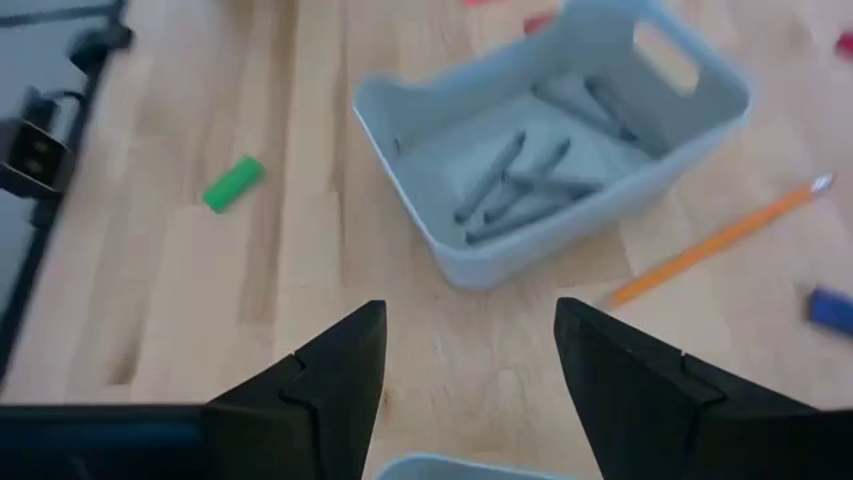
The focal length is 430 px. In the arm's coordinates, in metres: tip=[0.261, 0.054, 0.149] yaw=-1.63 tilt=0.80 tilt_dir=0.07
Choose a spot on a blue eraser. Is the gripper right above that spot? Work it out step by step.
Blue eraser: pixel (831, 306)
Where the gripper would land: (481, 387)
Offset right in the image ≈ 0.205 m
Offset up in the image ≈ 0.042 m
Image right, in the arm's axes = (cos(yaw), sin(yaw)) = (cos(-1.63), sin(-1.63)) = (-0.059, -0.998)
Image up, in the arm's axes = (-sin(yaw), cos(yaw)) = (0.998, -0.059)
Move = offset right × image right + offset up × image up = 0.205 × (-0.059, -0.998) + 0.042 × (0.998, -0.059) = (0.030, -0.207) m
New position = tip + move = (0.261, 0.054) + (0.030, -0.207) = (0.291, -0.153) m
Length of the move = √(0.030² + (-0.207)²) = 0.209 m
Lined up (within 0.02 m)? 0.209 ≥ 0.02, so no
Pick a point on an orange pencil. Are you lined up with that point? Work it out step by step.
Orange pencil: pixel (753, 222)
Where the gripper would land: (481, 387)
Offset right in the image ≈ 0.180 m
Offset up in the image ≈ 0.099 m
Image right, in the arm's axes = (cos(yaw), sin(yaw)) = (cos(-1.63), sin(-1.63)) = (-0.059, -0.998)
Image up, in the arm's axes = (-sin(yaw), cos(yaw)) = (0.998, -0.059)
Move = offset right × image right + offset up × image up = 0.180 × (-0.059, -0.998) + 0.099 × (0.998, -0.059) = (0.088, -0.185) m
New position = tip + move = (0.261, 0.054) + (0.088, -0.185) = (0.349, -0.131) m
Length of the move = √(0.088² + (-0.185)²) = 0.205 m
Lined up (within 0.02 m)? 0.205 ≥ 0.02, so no
